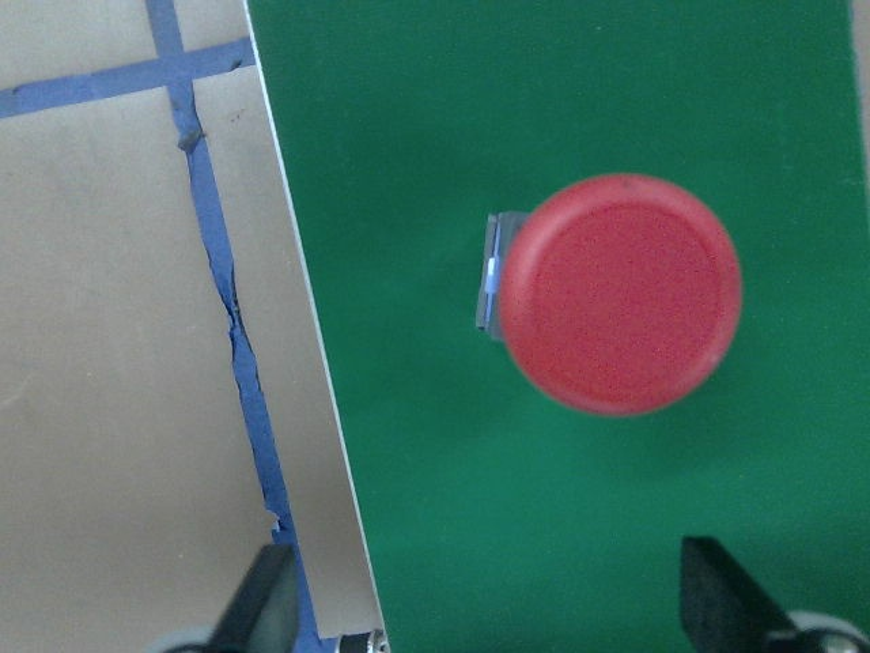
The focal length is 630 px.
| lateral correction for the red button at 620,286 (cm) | 2.5 to the right |
